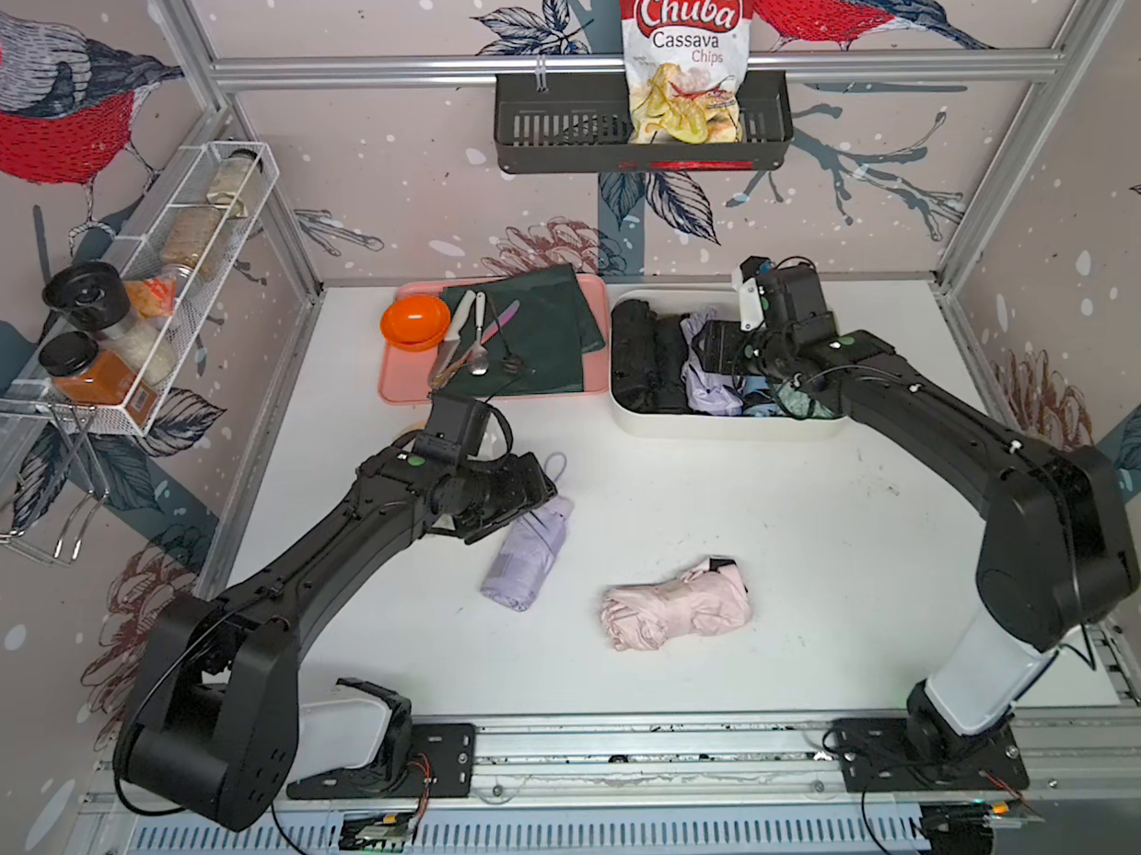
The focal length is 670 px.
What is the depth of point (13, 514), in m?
0.664
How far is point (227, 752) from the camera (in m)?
0.409
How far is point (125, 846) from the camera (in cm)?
70.7
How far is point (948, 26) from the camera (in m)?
0.943
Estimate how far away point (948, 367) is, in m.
1.129
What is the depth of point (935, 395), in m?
0.580
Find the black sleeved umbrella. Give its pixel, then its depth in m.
(633, 321), 1.040 m
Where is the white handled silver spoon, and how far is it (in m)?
(478, 359), 1.118 m
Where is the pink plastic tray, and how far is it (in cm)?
(427, 287), 122.1 cm
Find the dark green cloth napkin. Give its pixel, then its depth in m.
(523, 335), 1.147 m
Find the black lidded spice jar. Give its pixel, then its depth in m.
(96, 294), 0.629 m
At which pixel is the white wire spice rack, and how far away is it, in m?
(126, 353), 0.670 m
